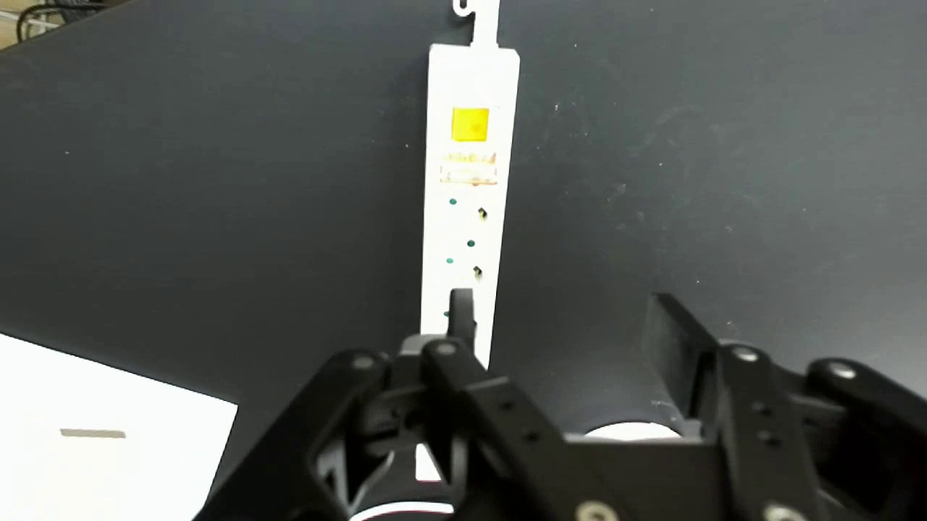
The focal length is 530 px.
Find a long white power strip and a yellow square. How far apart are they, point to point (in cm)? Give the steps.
Long white power strip: at (474, 79), depth ≈ 31.7 cm
Yellow square: at (469, 124), depth ≈ 32.2 cm
Offset in the image plane ≈ 2.5 cm
Depth offset = 32.2 - 31.7 = 0.5 cm
Distance = √(offset in the image plane² + depth offset²) = √(2.5² + 0.5²) = 2.5 cm
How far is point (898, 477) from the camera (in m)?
0.10
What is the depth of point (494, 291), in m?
0.36
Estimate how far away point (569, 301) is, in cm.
40.2
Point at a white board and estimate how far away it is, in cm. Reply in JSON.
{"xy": [108, 442], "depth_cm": 44.2}
